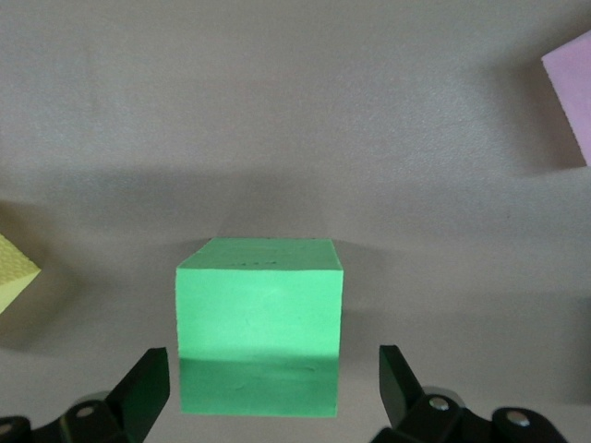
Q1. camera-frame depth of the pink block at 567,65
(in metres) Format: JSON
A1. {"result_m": 0.164}

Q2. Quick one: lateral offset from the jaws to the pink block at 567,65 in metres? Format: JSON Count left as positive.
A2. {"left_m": -0.136}

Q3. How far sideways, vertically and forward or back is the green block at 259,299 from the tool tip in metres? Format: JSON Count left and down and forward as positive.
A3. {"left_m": 0.003, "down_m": -0.036, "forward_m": -0.032}

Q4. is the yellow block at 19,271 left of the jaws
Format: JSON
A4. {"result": true}

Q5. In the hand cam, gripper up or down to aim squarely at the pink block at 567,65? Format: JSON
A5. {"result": "up"}

